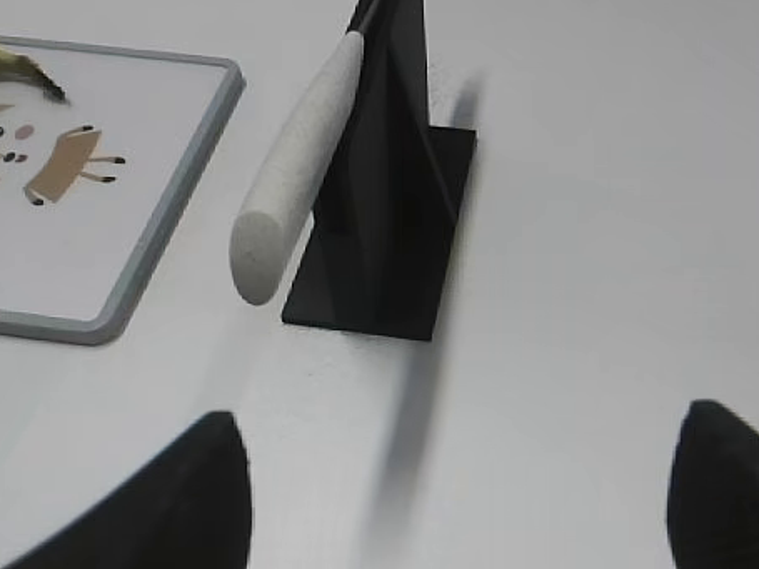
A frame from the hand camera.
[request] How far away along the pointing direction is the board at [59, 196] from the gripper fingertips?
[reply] 363 mm.
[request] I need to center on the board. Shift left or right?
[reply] Left.
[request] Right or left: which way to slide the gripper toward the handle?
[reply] Left.
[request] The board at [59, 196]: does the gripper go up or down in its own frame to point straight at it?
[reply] Down.
